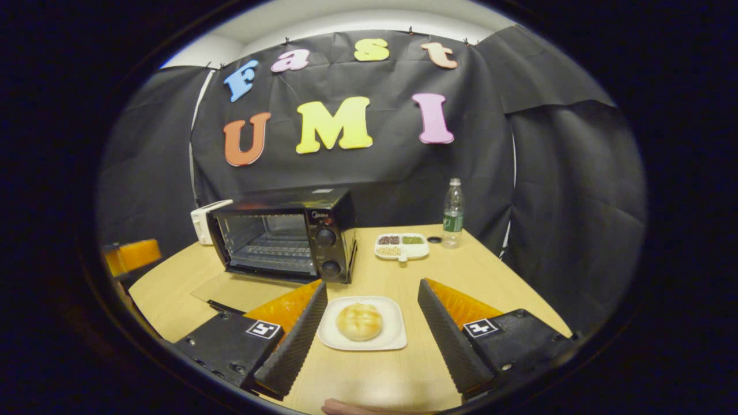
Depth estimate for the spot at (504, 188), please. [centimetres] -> 76.7 cm
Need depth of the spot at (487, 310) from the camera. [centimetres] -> 8.2 cm
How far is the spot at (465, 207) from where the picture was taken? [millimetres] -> 812 mm
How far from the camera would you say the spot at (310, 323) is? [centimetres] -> 9.4 cm
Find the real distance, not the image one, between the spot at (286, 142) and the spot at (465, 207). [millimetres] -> 936 mm
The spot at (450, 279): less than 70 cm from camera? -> yes
